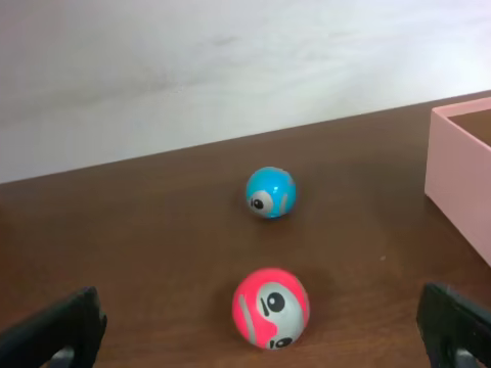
A robot ignoring depth compares the image sizes of the red-and-grey ball at (x=270, y=310) and the blue ball at (x=270, y=193). Would it underestimate or overestimate the true size of the blue ball at (x=270, y=193) relative to the red-and-grey ball at (x=270, y=310)?
=> underestimate
For a time-of-flight sensor at the lens, would the red-and-grey ball at (x=270, y=310) or the blue ball at (x=270, y=193) return its echo later? Answer the blue ball at (x=270, y=193) or the red-and-grey ball at (x=270, y=310).
=> the blue ball
